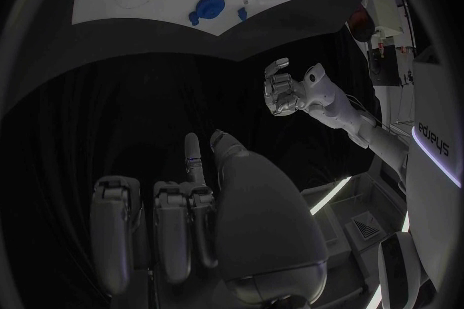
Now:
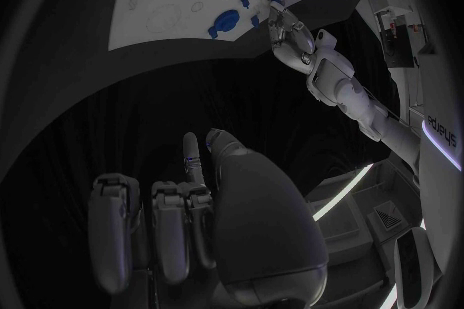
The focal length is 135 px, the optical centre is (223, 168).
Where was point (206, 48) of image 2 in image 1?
[187, 39]
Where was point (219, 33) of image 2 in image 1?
[201, 20]
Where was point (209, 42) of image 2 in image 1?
[190, 31]
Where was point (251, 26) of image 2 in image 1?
[238, 20]
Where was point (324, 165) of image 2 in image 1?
[304, 175]
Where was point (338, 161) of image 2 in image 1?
[318, 172]
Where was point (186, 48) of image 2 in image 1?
[164, 35]
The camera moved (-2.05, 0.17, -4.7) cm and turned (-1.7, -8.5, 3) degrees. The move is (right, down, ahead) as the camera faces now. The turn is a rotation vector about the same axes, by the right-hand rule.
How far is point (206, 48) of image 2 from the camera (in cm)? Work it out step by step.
In image 1: (187, 39)
Lens distortion: too large to triangulate
Depth by eye ≈ 37.5 cm
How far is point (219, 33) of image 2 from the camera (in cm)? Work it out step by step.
In image 1: (201, 20)
Lens distortion: too large to triangulate
Depth by eye ≈ 31.0 cm
